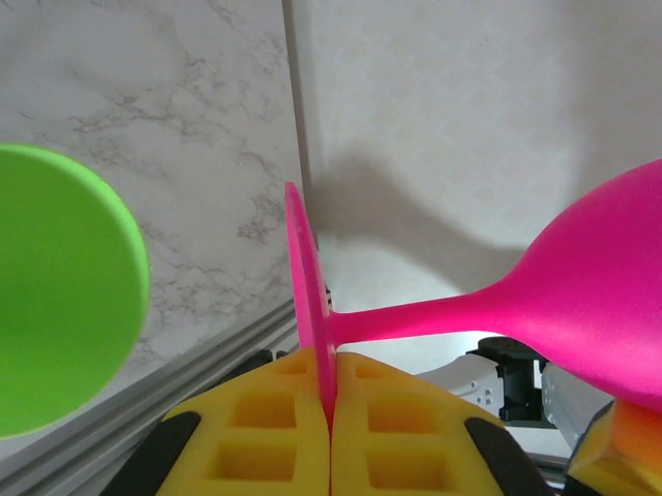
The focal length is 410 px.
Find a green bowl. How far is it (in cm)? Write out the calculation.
Location: (74, 266)
Edges: (74, 161), (74, 409)
Size in pixels = 409 − 161 = 248 px
Real size ≈ 8.0 cm
Distance = focal length × real size ÷ size in pixels = 410 × 8.0 ÷ 248 = 13.2 cm
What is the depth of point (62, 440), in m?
0.29
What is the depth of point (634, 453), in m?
0.10
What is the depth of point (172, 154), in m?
0.39
